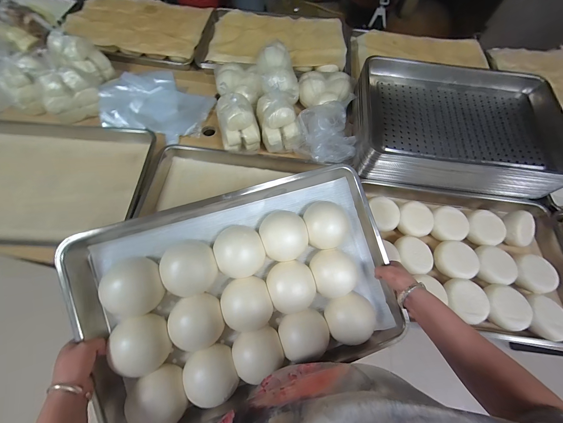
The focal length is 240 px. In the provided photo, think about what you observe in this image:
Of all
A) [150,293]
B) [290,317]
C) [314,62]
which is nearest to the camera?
[150,293]

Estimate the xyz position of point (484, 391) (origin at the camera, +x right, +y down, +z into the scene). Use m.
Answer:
(0.287, 0.254, 0.335)

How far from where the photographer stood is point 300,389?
0.272m

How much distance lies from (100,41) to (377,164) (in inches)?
42.36

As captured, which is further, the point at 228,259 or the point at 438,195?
the point at 438,195

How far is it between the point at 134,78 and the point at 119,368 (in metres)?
0.931

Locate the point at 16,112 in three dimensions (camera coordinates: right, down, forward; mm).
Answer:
(-874, -326, 780)

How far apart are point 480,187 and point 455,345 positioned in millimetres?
549

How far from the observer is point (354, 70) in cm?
102.7

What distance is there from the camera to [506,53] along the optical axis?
97.2cm

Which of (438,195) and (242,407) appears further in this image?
(438,195)

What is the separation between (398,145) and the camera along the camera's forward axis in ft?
2.275

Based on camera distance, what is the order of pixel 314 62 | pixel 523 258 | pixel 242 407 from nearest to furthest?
pixel 242 407 → pixel 523 258 → pixel 314 62

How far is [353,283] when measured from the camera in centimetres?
48.8

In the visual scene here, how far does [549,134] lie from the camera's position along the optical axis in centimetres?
70.8

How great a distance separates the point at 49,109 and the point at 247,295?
34.01 inches

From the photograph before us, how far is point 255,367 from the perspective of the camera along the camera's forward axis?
0.447 meters

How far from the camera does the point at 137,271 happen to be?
1.402 feet

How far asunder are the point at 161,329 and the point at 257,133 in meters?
0.571

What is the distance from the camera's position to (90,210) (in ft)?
2.259

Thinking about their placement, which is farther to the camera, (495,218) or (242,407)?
(495,218)

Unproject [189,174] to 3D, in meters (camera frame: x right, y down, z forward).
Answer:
(-0.290, -0.117, 0.745)

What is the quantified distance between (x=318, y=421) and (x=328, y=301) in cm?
32.8
